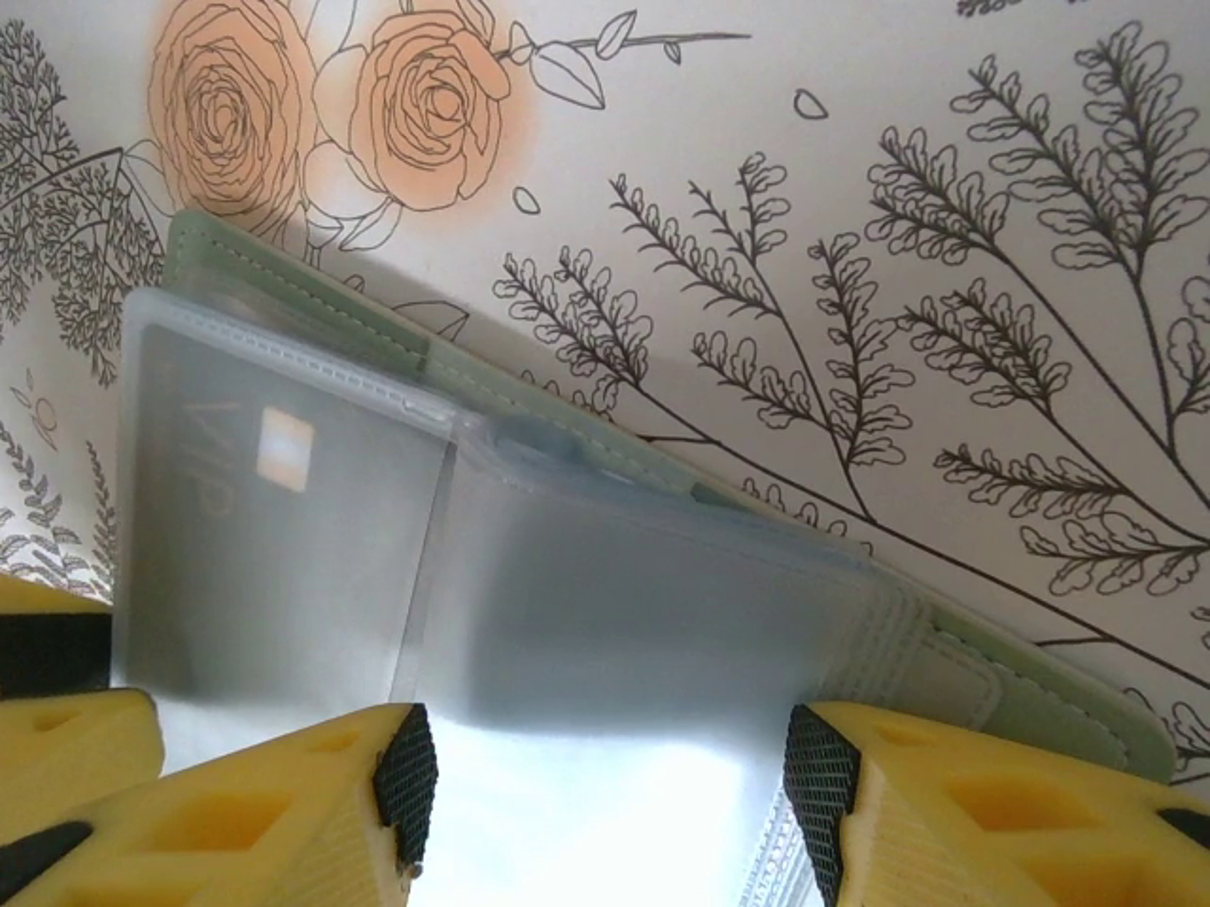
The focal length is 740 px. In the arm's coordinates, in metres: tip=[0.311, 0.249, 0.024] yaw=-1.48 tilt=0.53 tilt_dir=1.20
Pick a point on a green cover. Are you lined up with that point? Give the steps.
Green cover: pixel (286, 284)
Going straight down, the gripper lands at: (629, 722)
Error right in the image ≈ -0.062 m
Error up in the image ≈ 0.057 m
Image right, in the arm's axes = (cos(yaw), sin(yaw)) = (cos(-1.48), sin(-1.48)) = (0.091, -0.996)
Image up, in the arm's axes = (-sin(yaw), cos(yaw)) = (0.996, 0.091)
Move = error right × image right + error up × image up = -0.062 × (0.091, -0.996) + 0.057 × (0.996, 0.091) = (0.051, 0.067) m
Target = tip + move = (0.311, 0.249) + (0.051, 0.067) = (0.362, 0.316) m
Distance to move = √(0.051² + 0.067²) = 0.084 m
Lined up (within 0.02 m)? 0.084 ≥ 0.02, so no
